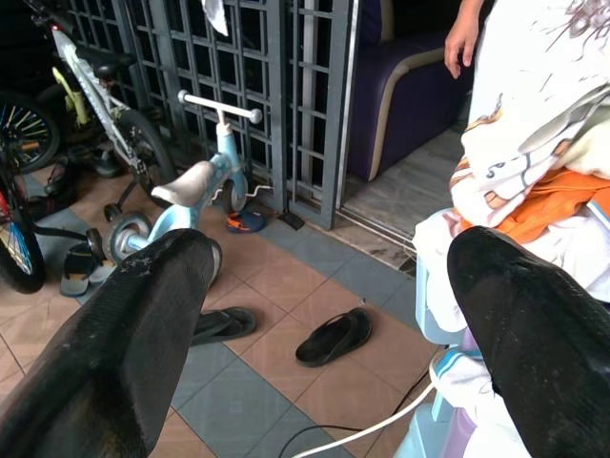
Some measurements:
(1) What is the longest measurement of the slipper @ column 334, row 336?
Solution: About 23.1 cm
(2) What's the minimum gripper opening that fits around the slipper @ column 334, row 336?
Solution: About 9.2 cm
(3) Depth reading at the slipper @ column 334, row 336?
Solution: About 98.2 cm
